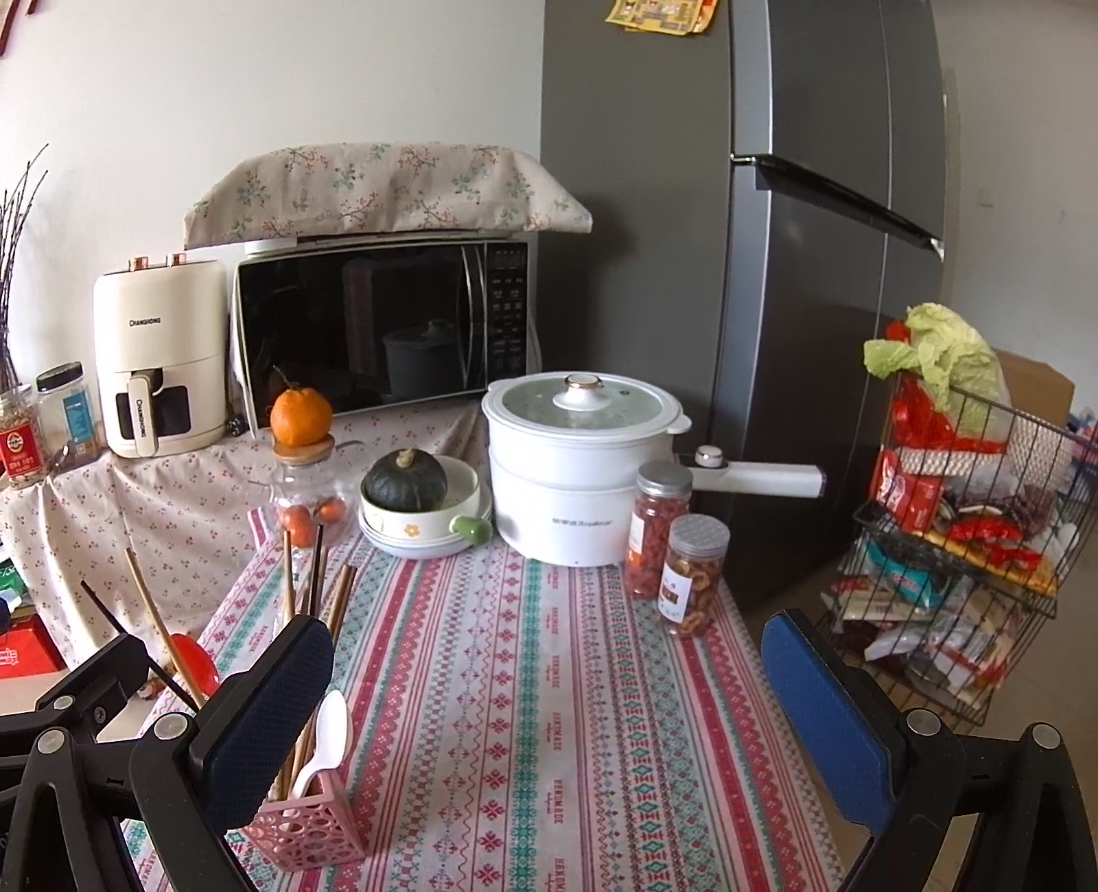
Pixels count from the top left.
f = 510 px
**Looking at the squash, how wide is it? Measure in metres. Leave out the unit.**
0.110

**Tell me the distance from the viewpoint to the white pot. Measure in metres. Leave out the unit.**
0.532

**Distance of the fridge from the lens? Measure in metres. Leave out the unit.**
0.654

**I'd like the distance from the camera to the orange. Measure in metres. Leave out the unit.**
0.577

